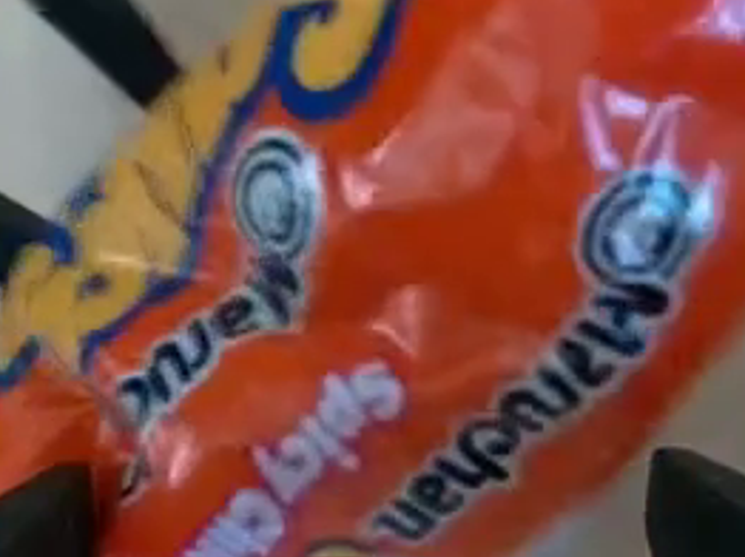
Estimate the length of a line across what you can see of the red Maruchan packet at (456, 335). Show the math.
True size: about 6.5 cm
Edge pixels: (171, 88), (615, 474)
Size in the image = sqrt((615 - 171)^2 + (474 - 88)^2) = 588 px
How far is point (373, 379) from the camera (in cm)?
8.8
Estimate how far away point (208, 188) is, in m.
0.098
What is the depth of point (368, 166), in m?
0.087
